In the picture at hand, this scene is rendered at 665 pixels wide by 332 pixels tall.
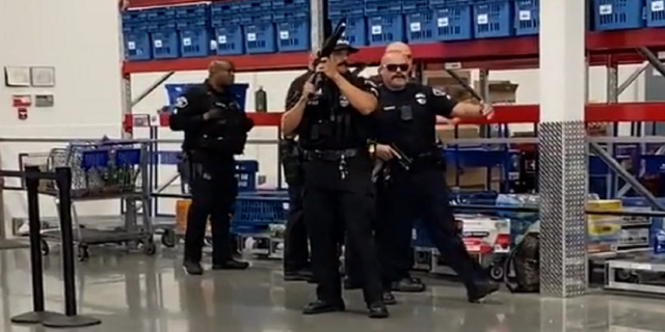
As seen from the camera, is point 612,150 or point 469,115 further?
point 612,150

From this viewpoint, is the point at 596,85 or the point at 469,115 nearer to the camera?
the point at 469,115

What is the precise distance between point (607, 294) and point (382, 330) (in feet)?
6.83

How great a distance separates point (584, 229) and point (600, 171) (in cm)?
218

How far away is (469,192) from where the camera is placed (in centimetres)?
957

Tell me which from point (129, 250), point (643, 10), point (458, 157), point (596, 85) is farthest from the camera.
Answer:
point (596, 85)

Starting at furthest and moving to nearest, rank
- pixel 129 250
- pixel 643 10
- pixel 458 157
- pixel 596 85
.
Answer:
pixel 596 85
pixel 129 250
pixel 458 157
pixel 643 10

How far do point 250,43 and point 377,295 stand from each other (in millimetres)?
3847

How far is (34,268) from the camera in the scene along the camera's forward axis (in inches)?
302

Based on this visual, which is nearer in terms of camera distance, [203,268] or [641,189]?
[641,189]

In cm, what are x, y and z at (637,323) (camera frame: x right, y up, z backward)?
(191, -98, -713)

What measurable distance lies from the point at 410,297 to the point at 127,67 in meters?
5.08

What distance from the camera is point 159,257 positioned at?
10992 mm

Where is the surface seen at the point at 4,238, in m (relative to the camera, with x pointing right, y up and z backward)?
(-3.66, -0.81, -12.73)

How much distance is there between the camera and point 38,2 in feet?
43.3

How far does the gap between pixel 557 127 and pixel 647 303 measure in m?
1.36

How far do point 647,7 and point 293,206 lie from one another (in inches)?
123

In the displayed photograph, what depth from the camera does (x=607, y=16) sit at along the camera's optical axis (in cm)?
807

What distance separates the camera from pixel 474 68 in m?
11.5

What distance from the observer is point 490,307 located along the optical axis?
7.76m

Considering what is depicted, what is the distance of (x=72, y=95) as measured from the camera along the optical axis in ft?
44.5

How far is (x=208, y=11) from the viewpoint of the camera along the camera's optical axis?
35.9 feet

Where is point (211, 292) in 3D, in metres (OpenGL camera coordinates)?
(-0.93, -0.97, -8.73)
